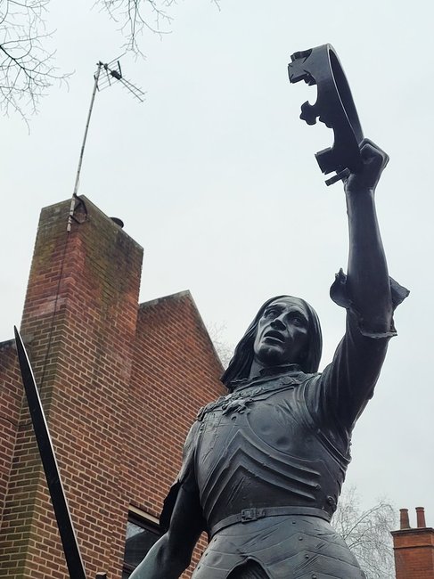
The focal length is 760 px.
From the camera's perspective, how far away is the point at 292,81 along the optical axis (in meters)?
2.38

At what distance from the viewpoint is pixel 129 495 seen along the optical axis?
8.95 meters

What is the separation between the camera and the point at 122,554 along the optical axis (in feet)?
27.8

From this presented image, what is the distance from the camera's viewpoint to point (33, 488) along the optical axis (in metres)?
7.37

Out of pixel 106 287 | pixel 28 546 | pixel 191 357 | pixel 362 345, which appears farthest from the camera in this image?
pixel 191 357

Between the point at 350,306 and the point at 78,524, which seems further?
the point at 78,524

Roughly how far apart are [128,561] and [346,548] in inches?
286

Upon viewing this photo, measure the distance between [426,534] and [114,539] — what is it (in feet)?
40.2

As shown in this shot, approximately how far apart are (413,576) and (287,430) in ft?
57.1

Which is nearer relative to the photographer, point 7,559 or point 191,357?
point 7,559

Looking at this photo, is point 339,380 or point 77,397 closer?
point 339,380

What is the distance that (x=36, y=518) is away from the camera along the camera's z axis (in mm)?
7211

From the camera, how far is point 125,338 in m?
9.26

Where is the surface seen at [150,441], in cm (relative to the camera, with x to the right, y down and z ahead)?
(-85, 194, 966)

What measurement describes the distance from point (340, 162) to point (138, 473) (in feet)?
24.4

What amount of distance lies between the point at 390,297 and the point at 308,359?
58cm

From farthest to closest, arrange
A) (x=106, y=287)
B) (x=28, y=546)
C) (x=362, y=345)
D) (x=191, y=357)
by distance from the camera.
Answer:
(x=191, y=357)
(x=106, y=287)
(x=28, y=546)
(x=362, y=345)

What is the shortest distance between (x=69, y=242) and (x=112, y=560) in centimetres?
358

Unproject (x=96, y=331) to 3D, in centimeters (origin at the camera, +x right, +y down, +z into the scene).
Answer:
(-139, 49, 873)

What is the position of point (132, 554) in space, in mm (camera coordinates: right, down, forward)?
(-1016, 3182, 9086)

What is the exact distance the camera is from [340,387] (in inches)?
97.5

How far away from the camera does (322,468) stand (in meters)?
2.44

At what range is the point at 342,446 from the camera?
2.54 m
